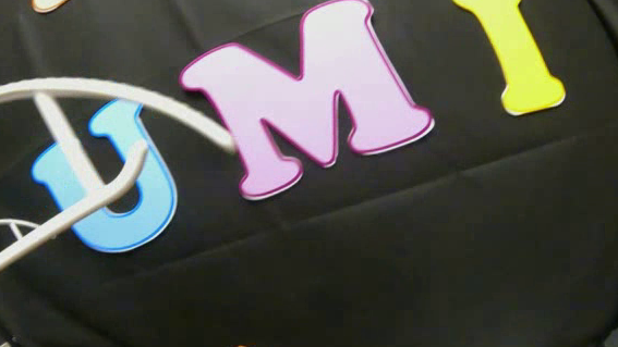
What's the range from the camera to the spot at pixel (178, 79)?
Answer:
57.9 centimetres
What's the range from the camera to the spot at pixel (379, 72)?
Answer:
55.8 centimetres
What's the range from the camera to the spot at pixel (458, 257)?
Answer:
62.9 centimetres
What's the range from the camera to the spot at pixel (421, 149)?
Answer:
58.5 centimetres
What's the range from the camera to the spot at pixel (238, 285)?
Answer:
64.9 centimetres
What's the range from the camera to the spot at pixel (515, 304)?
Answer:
65.8 centimetres
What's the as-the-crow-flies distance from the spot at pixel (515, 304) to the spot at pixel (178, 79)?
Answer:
88.3 centimetres
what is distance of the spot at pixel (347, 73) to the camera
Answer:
56.1 centimetres
